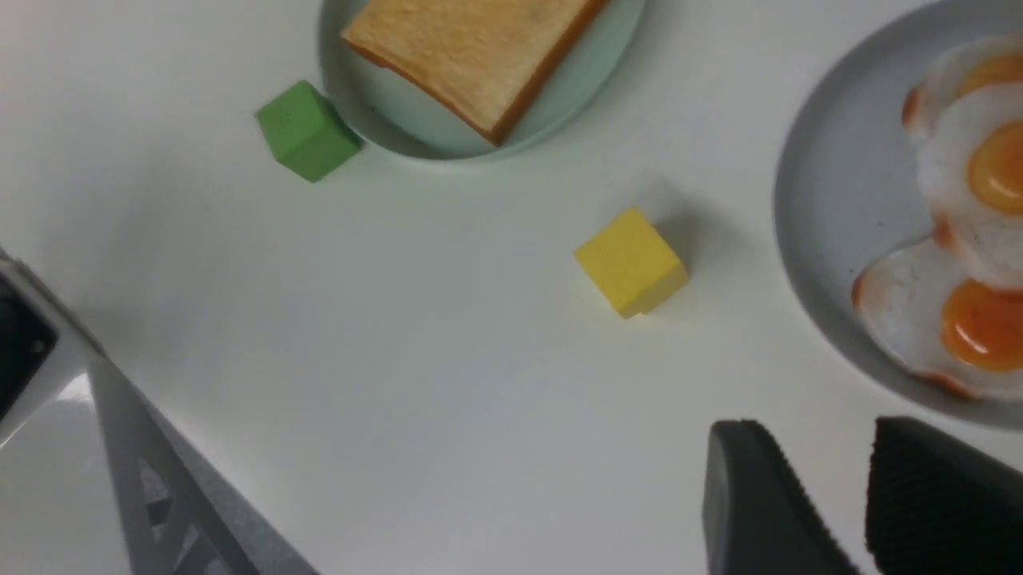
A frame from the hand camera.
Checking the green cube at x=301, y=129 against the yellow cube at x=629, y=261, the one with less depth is the yellow cube.
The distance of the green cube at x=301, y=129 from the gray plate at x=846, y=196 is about 27 centimeters.
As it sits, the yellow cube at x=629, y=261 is 4 centimeters tall.
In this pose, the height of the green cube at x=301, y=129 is 3 centimeters.
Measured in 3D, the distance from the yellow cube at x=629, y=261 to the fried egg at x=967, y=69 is 16 centimeters.
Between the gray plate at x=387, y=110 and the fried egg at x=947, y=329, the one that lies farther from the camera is the gray plate.
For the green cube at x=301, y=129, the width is 4 centimeters.
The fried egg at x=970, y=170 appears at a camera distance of 29 centimeters.
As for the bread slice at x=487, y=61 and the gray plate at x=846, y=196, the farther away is the bread slice.
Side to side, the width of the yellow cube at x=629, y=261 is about 3 centimeters.
